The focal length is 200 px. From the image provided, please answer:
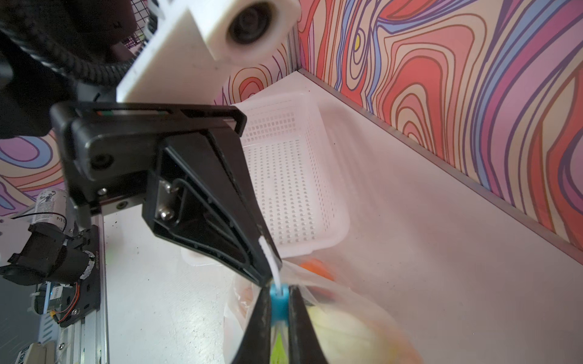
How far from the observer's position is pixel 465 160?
41.6cm

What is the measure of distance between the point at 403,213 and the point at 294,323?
397 mm

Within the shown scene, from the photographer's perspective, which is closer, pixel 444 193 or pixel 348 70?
pixel 444 193

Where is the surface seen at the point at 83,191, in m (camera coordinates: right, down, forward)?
(-0.100, 0.005, 0.104)

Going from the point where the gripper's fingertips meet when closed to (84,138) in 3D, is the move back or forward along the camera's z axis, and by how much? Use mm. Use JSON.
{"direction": "back", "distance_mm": 18}

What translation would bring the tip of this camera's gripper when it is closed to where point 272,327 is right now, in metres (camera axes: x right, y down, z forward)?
(-0.002, 0.007, -0.009)

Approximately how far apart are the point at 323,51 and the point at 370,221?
0.50 metres

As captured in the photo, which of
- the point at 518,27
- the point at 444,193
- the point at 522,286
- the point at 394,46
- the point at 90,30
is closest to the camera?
the point at 90,30

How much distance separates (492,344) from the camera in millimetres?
275

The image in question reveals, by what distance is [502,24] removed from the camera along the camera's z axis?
0.953 ft

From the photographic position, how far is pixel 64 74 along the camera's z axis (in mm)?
91

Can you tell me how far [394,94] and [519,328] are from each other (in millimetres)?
436

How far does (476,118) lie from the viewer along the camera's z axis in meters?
0.37

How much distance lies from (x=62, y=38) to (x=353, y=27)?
560 mm

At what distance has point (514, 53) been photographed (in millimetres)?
294

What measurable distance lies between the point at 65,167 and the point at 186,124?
0.06 metres

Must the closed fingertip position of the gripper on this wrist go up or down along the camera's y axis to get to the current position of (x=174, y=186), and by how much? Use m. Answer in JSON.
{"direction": "up", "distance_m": 0.048}

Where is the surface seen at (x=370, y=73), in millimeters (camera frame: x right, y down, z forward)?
(229, -254, 514)

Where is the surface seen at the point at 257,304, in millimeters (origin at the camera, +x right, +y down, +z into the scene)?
(-9, 45, 80)

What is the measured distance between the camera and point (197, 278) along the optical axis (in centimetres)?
39.6

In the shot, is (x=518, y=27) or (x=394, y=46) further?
(x=394, y=46)

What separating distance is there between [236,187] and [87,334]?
1.659 feet

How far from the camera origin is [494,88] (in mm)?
328

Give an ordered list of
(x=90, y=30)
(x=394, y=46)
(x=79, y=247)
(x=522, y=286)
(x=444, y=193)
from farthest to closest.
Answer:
(x=79, y=247) → (x=394, y=46) → (x=444, y=193) → (x=522, y=286) → (x=90, y=30)

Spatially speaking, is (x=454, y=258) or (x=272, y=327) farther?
(x=454, y=258)

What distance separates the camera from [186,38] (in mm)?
81

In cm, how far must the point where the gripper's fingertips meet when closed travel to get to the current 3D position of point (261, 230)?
3.0
